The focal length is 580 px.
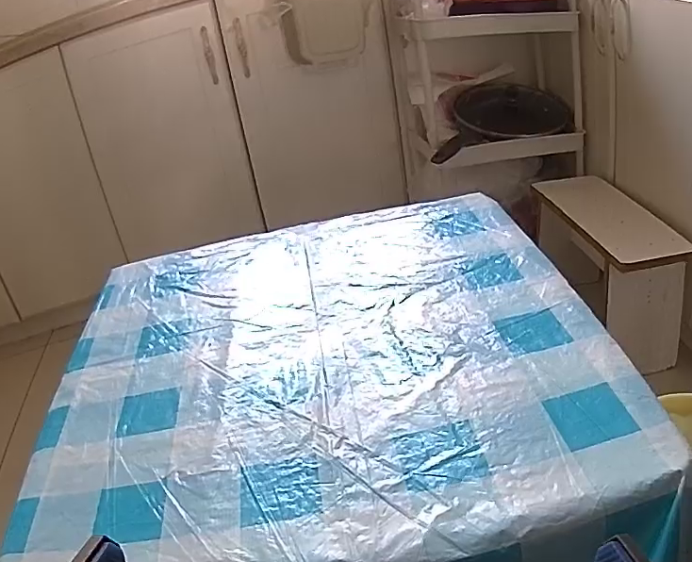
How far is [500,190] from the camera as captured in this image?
1292 millimetres

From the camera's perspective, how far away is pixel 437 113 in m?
1.281

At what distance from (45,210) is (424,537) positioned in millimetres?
1345

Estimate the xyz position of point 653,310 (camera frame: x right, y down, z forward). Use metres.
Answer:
(0.552, 0.036, 0.943)

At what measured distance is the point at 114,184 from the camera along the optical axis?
52.89 inches

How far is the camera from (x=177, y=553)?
0.328 meters

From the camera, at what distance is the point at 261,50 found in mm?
1248

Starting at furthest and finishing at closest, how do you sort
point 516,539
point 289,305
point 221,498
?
point 289,305, point 221,498, point 516,539

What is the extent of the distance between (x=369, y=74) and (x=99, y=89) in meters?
0.627

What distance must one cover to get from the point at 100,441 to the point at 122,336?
0.161 meters

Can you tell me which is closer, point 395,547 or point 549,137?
point 395,547

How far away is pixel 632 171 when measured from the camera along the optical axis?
3.522 ft

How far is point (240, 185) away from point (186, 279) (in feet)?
2.529

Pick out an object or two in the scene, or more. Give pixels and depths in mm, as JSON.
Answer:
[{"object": "checked tablecloth", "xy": [342, 388], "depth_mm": 453}]

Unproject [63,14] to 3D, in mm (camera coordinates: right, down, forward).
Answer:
(-887, -886, 1566)

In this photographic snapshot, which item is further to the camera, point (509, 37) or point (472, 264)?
point (509, 37)

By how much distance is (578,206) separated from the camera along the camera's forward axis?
3.511 feet

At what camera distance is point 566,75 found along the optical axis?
121.0 centimetres
